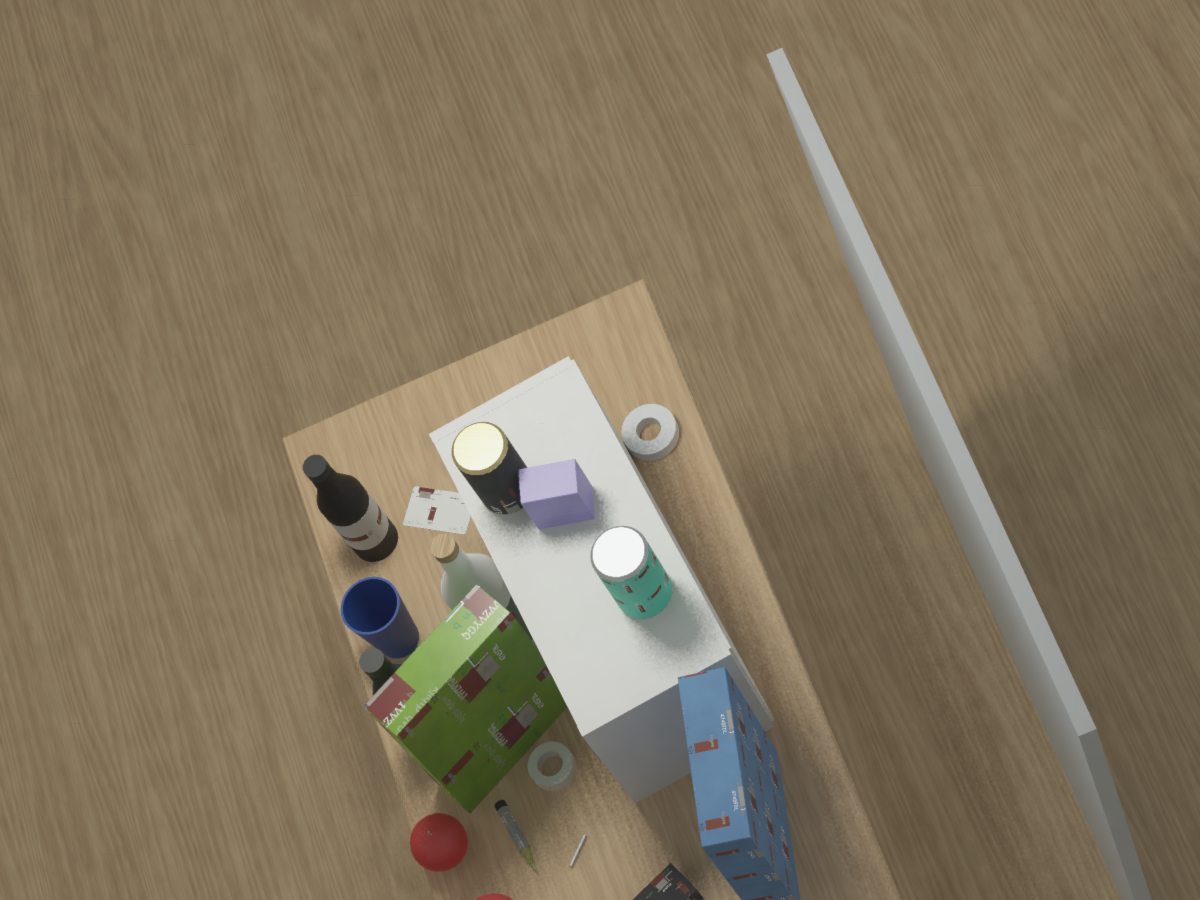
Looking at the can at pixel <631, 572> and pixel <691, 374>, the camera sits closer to the can at pixel <631, 572>.
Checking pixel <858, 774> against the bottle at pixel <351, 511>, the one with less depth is the bottle at pixel <351, 511>.
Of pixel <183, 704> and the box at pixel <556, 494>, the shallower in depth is the box at pixel <556, 494>.
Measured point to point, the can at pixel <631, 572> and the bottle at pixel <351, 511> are 0.51 m apart.
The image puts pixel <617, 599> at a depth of 3.34 m.
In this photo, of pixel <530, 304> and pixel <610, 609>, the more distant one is pixel <530, 304>.
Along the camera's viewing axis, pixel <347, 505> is 3.65 m out.
